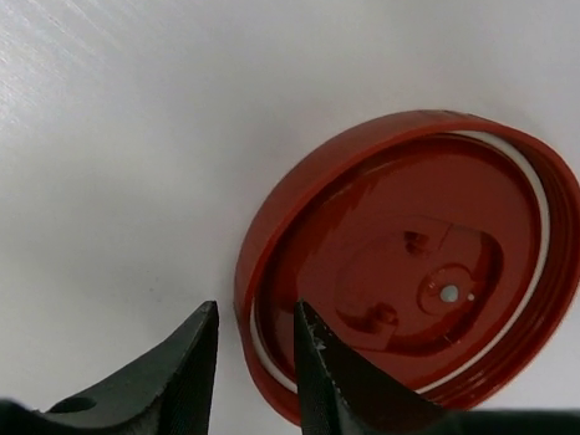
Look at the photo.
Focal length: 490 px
Query: Which one is closer up, the surface at (416, 331) or the surface at (127, 187)?
Result: It's the surface at (127, 187).
Query: Nearer to camera: the surface at (142, 138), or the surface at (559, 119)?
Result: The surface at (142, 138) is closer.
Query: How much farther than the surface at (322, 425) is the surface at (491, 205) from the camera?
Result: Depth difference is 7.8 centimetres.
